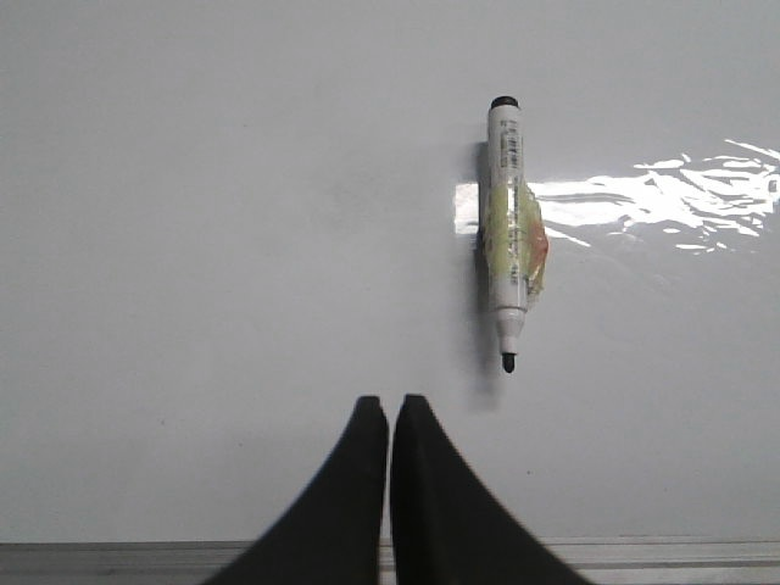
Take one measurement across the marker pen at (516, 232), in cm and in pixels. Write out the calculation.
Real size: about 2.9 cm
Edges: (479, 239), (544, 228)
Size in the image = sqrt((544 - 479)^2 + (239 - 228)^2) = 66 px
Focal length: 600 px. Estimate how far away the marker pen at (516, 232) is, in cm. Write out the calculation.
Depth = focal length * real size / size in the image = 600 * 2.9 / 66 = 26.4 cm
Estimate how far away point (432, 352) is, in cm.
27.2
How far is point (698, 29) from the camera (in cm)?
32.8
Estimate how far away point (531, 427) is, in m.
0.26
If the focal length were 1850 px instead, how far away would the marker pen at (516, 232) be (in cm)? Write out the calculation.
Depth = focal length * real size / size in the image = 1850 * 2.9 / 66 = 81.3 cm
